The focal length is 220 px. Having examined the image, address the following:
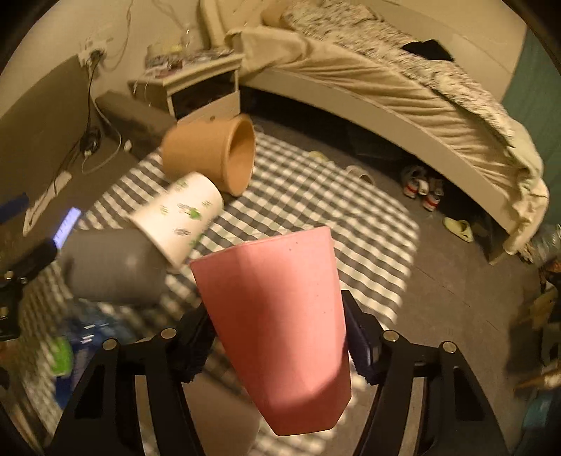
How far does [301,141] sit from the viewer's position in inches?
44.87

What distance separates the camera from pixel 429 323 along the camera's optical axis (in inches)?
26.42

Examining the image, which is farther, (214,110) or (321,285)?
(214,110)

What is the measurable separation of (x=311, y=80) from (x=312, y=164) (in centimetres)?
82.8

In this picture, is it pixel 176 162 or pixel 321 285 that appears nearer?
pixel 321 285

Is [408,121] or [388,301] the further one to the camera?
[408,121]

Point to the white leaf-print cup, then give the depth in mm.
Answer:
(179,216), 166 mm

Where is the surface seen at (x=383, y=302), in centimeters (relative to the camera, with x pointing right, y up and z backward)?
(10.5, -6.9, -19.6)

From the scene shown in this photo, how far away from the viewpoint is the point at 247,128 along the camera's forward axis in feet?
0.737

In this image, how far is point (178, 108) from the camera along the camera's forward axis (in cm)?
80.8

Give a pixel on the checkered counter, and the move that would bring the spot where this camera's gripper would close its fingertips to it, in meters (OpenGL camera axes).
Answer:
[316, 196], offset (0.042, 0.083, -0.127)

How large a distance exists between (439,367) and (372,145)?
1328 millimetres

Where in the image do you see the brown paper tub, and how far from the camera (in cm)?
[210, 158], 18.9 cm

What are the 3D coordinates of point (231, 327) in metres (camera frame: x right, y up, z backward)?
(-0.018, -0.034, -0.075)

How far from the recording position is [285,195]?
25.3 centimetres

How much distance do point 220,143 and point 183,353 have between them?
0.179 metres

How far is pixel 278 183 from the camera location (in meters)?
0.263

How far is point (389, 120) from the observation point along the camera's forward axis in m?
0.760

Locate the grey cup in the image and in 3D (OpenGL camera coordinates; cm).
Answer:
[112,270], at (-13.0, -2.7, -12.9)

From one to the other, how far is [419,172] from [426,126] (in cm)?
31.1

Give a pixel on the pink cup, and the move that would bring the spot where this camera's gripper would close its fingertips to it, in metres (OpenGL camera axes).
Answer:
(277, 330), offset (-0.002, 0.002, 0.055)

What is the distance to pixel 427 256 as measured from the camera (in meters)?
0.828
